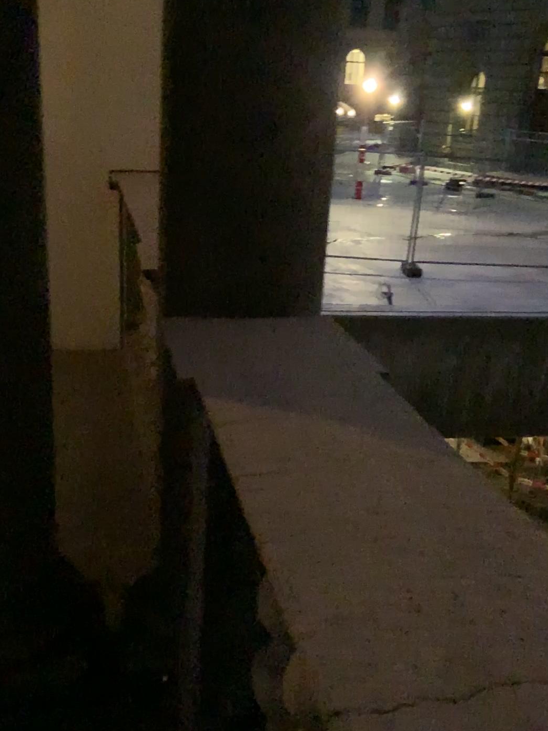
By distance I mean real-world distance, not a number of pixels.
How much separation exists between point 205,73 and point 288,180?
0.29 meters

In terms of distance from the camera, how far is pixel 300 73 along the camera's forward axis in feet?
5.88

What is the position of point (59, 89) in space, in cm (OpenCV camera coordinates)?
(-110, -142, 433)

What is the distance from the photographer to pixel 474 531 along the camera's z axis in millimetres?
985

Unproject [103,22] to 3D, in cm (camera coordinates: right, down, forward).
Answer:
(-86, -173, 425)

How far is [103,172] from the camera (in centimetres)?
444

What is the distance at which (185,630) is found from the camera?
6.76ft

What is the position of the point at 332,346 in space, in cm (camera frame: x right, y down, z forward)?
(12, -4, 169)

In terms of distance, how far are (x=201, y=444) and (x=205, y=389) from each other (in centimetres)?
54

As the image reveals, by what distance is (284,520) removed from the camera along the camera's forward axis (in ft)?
3.25

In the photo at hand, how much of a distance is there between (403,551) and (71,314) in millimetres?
3935

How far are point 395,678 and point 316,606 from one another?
124 mm

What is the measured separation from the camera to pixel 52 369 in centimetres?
433

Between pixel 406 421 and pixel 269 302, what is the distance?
69 centimetres

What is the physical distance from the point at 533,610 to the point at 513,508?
0.28 m

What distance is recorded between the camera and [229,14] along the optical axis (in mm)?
1732

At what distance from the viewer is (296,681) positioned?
120 centimetres

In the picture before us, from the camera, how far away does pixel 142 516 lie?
297cm
